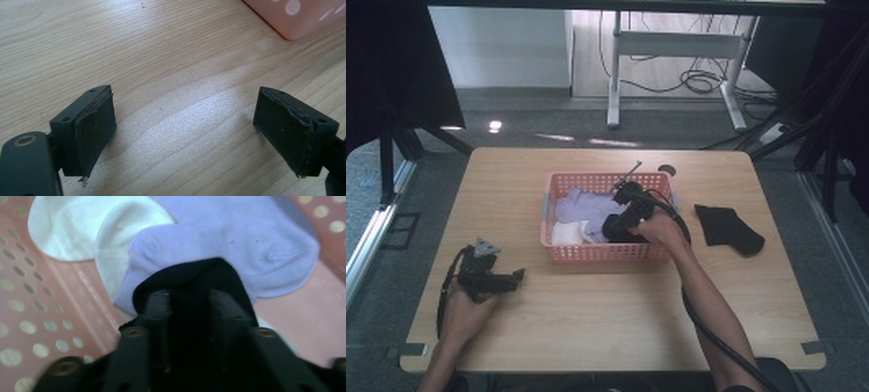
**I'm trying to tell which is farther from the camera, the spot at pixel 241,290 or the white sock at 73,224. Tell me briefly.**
That would be the white sock at 73,224.

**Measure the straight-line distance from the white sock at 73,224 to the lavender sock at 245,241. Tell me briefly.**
14.8 cm or so.

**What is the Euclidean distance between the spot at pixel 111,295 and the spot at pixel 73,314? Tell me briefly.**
Around 4.0 cm, point to point.

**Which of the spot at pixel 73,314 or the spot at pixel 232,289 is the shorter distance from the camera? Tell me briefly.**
The spot at pixel 232,289 is closer.

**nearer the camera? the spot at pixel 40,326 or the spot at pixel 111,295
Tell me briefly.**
The spot at pixel 40,326 is closer to the camera.

